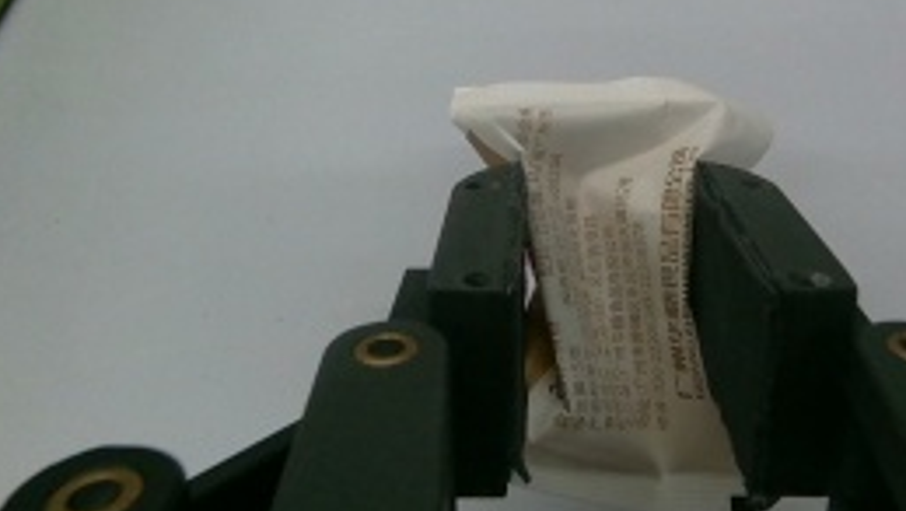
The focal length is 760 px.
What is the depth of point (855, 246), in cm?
14.7
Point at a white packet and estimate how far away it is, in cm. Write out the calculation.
Pixel: (606, 141)
Opposite edges: (610, 85), (610, 502)
Apparent size = 502 - 85 = 417 px
Physical size: about 5.4 cm
Depth = focal length * physical size / apparent size = 760 * 5.4 / 417 = 9.8 cm
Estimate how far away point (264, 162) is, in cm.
17.2
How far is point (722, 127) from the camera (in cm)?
10.9
